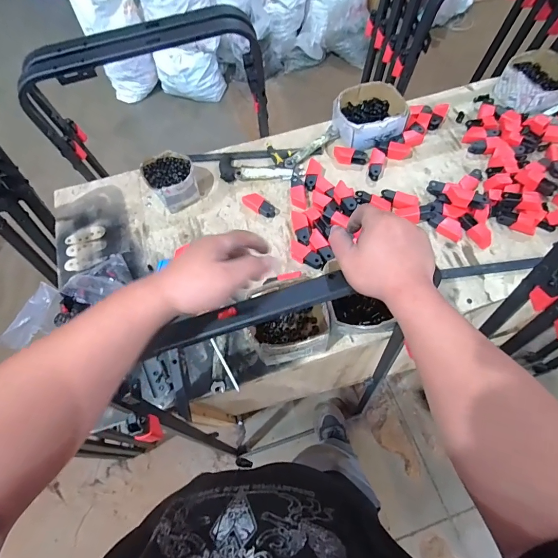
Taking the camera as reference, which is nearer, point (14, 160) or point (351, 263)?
point (351, 263)

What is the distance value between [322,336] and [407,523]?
1.004 metres

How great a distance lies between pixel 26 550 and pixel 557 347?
2.125 metres

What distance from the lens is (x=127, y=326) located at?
1.053 ft

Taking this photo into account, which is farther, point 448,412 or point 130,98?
point 130,98

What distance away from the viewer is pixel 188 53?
7.120 ft

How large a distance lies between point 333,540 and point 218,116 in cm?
263.2

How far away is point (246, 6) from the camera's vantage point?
213.0 centimetres

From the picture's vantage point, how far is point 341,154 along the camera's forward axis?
94.8cm

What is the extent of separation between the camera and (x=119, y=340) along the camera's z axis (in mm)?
318

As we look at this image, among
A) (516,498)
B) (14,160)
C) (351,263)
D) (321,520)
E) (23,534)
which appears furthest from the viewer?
(14,160)

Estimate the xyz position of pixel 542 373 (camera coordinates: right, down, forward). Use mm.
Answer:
(1115, 401, 1504)

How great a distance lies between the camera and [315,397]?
1.413 m

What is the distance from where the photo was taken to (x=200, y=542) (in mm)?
291

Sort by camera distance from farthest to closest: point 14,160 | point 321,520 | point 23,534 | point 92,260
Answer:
point 14,160
point 23,534
point 92,260
point 321,520

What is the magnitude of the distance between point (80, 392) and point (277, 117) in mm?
2276

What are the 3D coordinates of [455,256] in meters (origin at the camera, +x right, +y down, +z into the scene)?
(0.408, -0.053, 0.822)

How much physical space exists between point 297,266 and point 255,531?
22.39 inches

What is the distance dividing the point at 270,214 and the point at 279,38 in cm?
219.4

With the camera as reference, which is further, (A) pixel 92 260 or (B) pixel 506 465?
(A) pixel 92 260

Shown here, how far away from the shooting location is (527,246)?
2.742ft

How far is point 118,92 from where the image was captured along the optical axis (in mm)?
2295

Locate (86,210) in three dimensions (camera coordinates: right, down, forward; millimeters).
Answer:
(-495, -175, 915)
